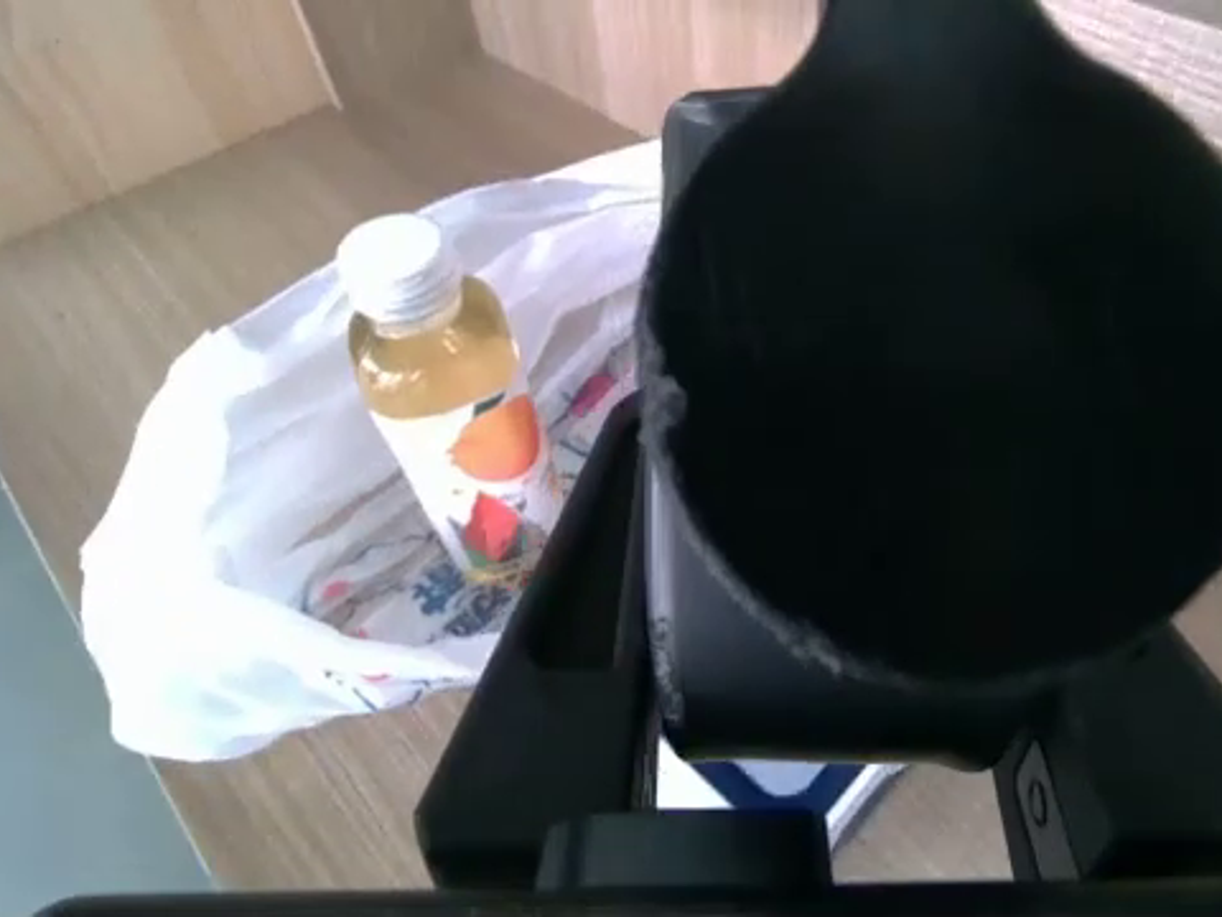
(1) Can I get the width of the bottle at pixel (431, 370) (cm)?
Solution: 5.8cm
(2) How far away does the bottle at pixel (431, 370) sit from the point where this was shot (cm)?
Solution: 30.7cm
